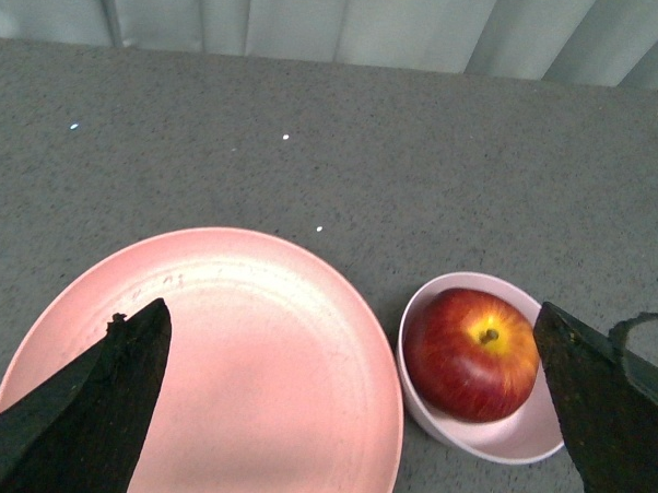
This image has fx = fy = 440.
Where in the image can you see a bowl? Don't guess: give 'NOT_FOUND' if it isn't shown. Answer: [441, 288]
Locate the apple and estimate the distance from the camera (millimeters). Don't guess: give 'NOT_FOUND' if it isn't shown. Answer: [472, 353], 244 mm
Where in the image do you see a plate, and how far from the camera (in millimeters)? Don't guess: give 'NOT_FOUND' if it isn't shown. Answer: [245, 341], 292 mm
